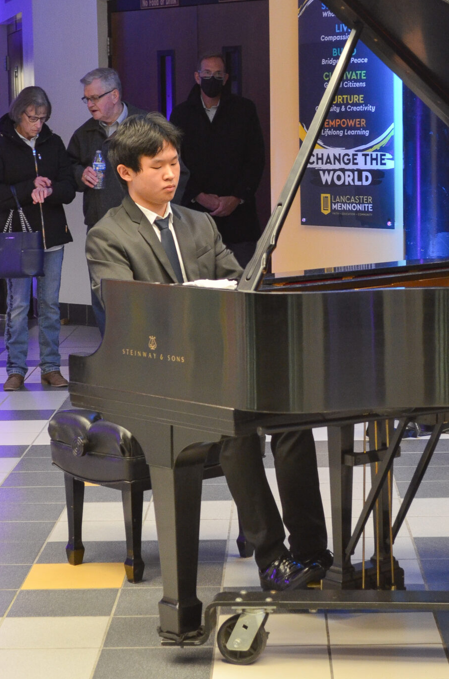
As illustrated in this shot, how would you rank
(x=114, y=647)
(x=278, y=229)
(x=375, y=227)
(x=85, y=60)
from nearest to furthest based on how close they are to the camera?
(x=278, y=229) → (x=114, y=647) → (x=375, y=227) → (x=85, y=60)

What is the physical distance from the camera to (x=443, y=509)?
12.7ft

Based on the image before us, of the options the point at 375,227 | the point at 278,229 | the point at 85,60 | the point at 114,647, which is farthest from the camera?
the point at 85,60

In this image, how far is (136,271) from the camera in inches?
120

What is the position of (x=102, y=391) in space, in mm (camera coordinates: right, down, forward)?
(-294, 126, 2731)

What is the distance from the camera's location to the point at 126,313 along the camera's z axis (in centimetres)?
262

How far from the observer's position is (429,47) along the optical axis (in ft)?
8.60

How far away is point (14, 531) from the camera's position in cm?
374

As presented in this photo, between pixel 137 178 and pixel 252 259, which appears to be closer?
pixel 252 259

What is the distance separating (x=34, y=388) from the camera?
6.04 m

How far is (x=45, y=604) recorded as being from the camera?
313cm

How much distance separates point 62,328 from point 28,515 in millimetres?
4343

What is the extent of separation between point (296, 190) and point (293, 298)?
0.27 meters

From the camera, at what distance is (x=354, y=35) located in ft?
8.50

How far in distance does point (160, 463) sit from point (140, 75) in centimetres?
566

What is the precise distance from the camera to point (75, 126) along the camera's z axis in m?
8.09

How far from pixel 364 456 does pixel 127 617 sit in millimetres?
777

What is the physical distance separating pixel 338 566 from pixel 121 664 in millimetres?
619

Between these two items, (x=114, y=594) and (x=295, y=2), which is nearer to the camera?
(x=114, y=594)

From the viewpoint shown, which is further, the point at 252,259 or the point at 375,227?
the point at 375,227

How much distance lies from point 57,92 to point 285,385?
6.25m

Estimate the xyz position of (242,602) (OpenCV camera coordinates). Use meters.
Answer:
(0.04, 0.62, 2.70)

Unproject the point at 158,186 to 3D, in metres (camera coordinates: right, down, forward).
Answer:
(-0.18, -0.42, 3.07)
